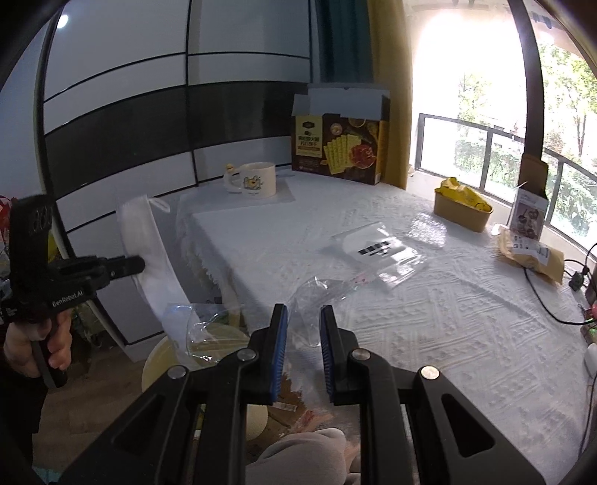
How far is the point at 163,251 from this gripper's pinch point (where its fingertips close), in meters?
0.179

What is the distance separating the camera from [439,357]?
0.189 m

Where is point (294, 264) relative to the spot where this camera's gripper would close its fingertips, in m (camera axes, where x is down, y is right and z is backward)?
(-0.015, -0.011, -0.213)

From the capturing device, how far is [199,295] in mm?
944

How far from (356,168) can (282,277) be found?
534 millimetres

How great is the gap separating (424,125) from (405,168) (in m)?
1.833

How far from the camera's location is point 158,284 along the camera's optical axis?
0.721 feet

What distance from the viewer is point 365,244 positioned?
38.5cm

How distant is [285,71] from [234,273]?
34.32 inches

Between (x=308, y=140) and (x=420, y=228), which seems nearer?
(x=420, y=228)

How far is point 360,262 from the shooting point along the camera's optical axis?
0.343 metres

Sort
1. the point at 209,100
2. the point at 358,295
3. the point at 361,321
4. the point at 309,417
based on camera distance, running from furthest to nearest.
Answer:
the point at 209,100, the point at 309,417, the point at 358,295, the point at 361,321

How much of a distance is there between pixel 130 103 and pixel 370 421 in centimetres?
87.4

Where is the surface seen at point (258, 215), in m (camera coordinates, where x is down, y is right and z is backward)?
(-0.077, -0.093, -0.494)

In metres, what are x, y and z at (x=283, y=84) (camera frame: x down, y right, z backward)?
(-0.680, -0.074, -0.758)

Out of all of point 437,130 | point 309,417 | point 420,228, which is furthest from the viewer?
point 437,130

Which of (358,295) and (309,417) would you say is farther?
(309,417)

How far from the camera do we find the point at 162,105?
0.536 metres

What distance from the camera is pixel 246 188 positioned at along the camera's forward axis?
0.571 m

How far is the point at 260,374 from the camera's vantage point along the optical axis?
0.071m

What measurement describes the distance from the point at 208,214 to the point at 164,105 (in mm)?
455

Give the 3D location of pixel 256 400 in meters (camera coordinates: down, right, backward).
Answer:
(0.049, -0.015, -0.063)

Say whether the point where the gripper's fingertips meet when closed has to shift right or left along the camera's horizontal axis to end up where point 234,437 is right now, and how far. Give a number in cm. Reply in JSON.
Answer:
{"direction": "left", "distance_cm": 1.8}

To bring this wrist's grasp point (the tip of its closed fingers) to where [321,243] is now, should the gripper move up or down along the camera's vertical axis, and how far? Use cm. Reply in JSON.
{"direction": "up", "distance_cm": 4.9}

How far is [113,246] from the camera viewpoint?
2.060 ft

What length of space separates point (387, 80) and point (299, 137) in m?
0.386

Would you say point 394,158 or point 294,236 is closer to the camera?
point 294,236
